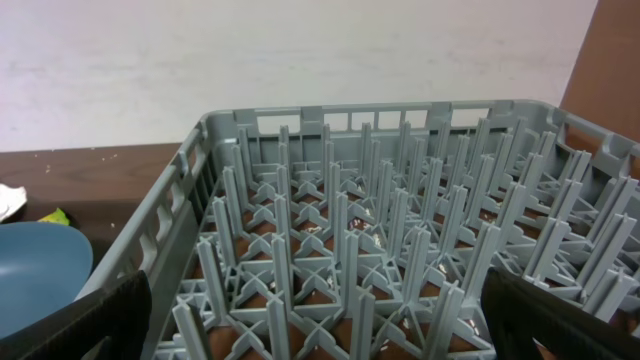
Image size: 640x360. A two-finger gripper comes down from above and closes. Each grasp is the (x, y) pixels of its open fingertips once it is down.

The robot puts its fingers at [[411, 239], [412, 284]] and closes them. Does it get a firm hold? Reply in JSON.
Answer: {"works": true}

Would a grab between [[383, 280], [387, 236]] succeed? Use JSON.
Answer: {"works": false, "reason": "misses"}

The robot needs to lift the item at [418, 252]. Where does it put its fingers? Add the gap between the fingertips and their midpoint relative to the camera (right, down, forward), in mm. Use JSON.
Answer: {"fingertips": [[387, 243], [450, 279]], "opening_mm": 56, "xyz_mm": [78, 64, 253]}

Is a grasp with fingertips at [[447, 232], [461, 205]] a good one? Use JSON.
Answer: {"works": true}

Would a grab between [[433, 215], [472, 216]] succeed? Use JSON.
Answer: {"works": true}

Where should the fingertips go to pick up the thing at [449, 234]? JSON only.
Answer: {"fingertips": [[438, 203], [469, 230]]}

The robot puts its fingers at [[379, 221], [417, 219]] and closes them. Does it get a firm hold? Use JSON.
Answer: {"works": true}

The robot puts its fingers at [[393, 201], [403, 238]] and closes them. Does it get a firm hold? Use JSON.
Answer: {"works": true}

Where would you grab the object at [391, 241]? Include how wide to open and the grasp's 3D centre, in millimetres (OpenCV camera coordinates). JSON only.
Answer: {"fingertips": [[385, 227], [408, 210]], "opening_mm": 36, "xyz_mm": [74, 37, 298]}

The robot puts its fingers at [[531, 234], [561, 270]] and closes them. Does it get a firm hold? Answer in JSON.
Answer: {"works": true}

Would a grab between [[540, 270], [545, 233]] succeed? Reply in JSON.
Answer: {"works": true}

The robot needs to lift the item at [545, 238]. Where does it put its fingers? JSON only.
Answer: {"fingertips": [[515, 234], [580, 271]]}

